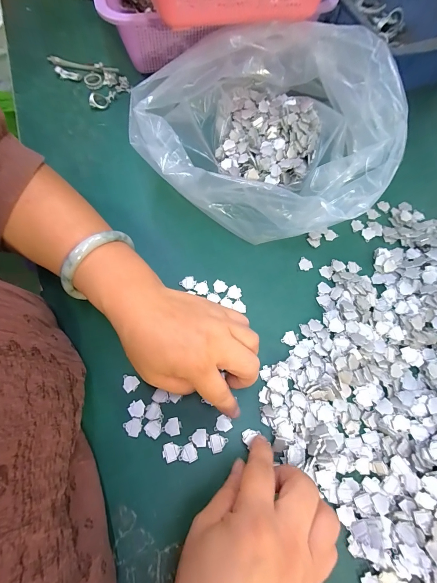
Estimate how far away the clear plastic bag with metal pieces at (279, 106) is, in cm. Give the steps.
Endpoints: (128, 133), (407, 133)
Physical size ≈ 30.2 cm
Size in the image = 407 - 128 = 279 px
Focal length ≈ 280 px
Depth = focal length × physical size / size in the image = 280 × 30.2 / 279 = 30.3 cm
